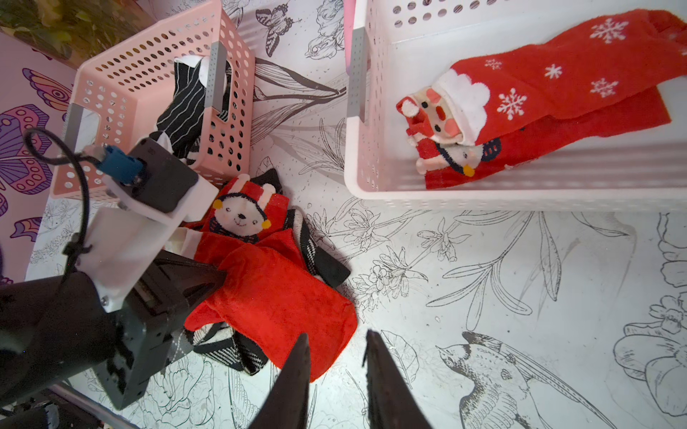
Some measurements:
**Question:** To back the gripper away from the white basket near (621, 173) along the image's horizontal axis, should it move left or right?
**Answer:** left

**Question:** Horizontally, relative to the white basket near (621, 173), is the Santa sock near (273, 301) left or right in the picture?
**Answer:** left

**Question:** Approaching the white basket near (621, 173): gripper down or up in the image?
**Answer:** up

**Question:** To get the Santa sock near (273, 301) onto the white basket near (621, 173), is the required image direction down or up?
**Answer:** up

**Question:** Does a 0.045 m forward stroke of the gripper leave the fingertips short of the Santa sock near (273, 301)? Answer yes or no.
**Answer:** yes

